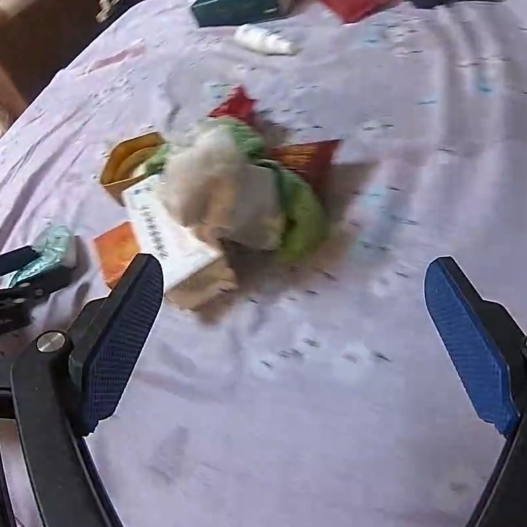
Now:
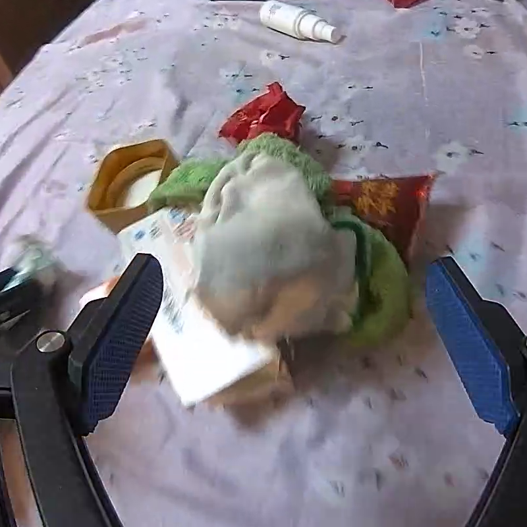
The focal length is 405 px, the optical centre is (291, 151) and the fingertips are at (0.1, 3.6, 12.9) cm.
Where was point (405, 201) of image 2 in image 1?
[321, 156]
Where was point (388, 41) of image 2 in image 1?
[334, 50]
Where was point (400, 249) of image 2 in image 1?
[315, 189]
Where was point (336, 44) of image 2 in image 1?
[293, 55]
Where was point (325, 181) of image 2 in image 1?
[258, 143]
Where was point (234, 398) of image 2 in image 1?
[197, 302]
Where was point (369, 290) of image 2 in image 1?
[289, 215]
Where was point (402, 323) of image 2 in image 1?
[316, 241]
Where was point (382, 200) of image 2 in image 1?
[302, 156]
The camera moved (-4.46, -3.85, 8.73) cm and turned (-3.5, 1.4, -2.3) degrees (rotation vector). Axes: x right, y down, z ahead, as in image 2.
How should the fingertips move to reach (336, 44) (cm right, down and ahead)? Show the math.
In image 1: (293, 55)
Lens distortion: small
Without the rotation = (293, 55) rotated by (3.5, -1.4, 2.3) degrees = (287, 28)
Disparity in x = 287 - 336 = -49 px
Pixels from centre = 287 - 291 = -4 px
Depth = (focal length · move right - pixels from centre · move ahead) / disparity = (405 · (-4.46) - (-4) · 8.73) / (-49) = (-1806.3 - (-34.92)) / (-49) = -1771.38 / (-49) = 36.2 cm
Right of the camera ≈ 4.1 cm
Down from the camera ≈ -9.8 cm
Offset = (right, down, depth) - fingertips = (4.1, -9.8, 36.2) - (0.1, 3.6, 12.9) = (4.0, -13.4, 23.3) cm
Is that point where the fingertips would close? no
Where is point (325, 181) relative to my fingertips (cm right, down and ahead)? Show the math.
In image 1: (258, 143)
Lens distortion: small
Without the rotation = (258, 143) rotated by (3.5, -1.4, 2.3) degrees = (249, 117)
Disparity in x = 249 - 325 = -76 px
Pixels from centre = 249 - 291 = -42 px
Depth = (focal length · move right - pixels from centre · move ahead) / disparity = (405 · (-4.46) - (-42) · 8.73) / (-76) = (-1806.3 - (-366.66)) / (-76) = -1439.64 / (-76) = 18.9 cm
Right of the camera = (x - centre x) · depth / focal length = (325 - 291) · 18.9 / 405 = 1.6 cm
Down from the camera = (y - centre y) · depth / focal length = (181 - 151) · 18.9 / 405 = 1.4 cm
Offset = (right, down, depth) - fingertips = (1.6, 1.4, 18.9) - (0.1, 3.6, 12.9) = (1.5, -2.2, 6.0) cm
Is that point where the fingertips would close? no
